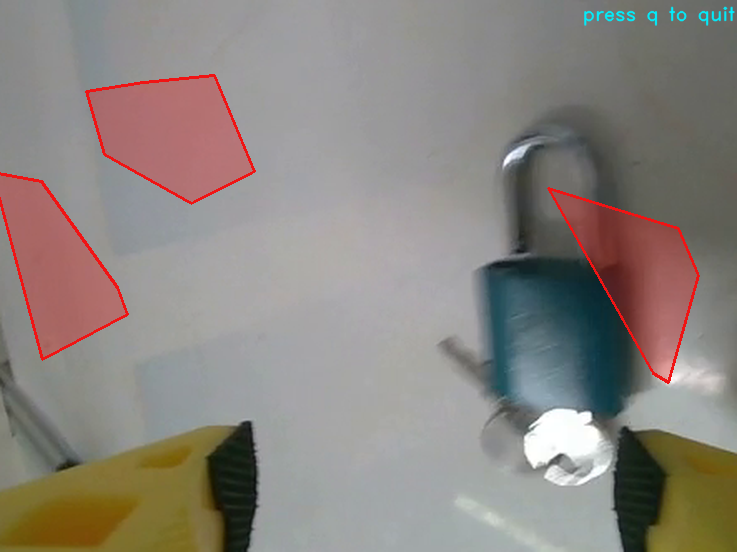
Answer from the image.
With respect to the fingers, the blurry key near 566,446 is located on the right.
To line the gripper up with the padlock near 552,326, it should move 0.020 metres to the right and 0.008 metres up.
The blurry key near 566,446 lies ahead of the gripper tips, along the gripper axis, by 0.020 metres.
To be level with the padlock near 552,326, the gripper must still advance 0.022 metres.
